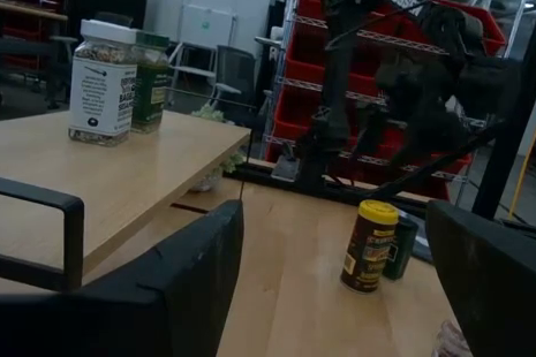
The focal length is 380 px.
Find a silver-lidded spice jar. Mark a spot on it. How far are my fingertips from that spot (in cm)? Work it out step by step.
Where the fingertips would meet: pixel (339, 219), depth ≈ 11.0 cm
Silver-lidded spice jar: pixel (103, 67), depth ≈ 31.7 cm
Ahead = object depth - fingertip depth = 31.7 - 11.0 = 20.7 cm
Right of the fingertips ≈ -18.3 cm
Down from the fingertips ≈ -9.3 cm
Distance = sqrt(ahead^2 + right^2 + down^2) = sqrt(20.7^2 + (-18.3)^2 + (-9.3)^2) = 29.2 cm
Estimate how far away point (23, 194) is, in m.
0.16
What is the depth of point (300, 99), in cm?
213.2
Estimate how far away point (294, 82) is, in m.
1.99
